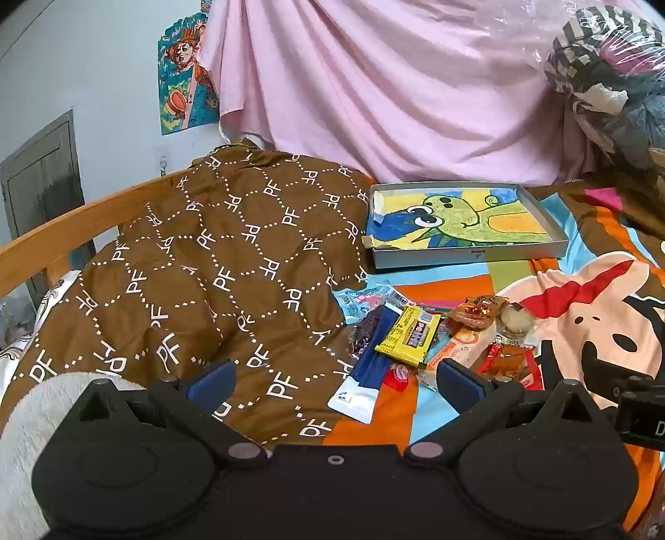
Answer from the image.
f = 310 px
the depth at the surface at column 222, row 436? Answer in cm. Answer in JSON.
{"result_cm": 6.3}

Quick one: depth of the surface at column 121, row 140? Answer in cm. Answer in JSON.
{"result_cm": 76.4}

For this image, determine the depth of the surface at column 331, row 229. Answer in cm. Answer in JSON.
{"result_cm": 47.9}

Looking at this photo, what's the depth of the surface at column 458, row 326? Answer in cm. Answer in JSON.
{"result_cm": 37.5}

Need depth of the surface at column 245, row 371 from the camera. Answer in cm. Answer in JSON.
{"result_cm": 31.6}

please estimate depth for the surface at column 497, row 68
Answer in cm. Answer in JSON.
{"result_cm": 53.5}

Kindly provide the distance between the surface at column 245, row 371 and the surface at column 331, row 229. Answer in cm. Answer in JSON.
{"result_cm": 25.9}

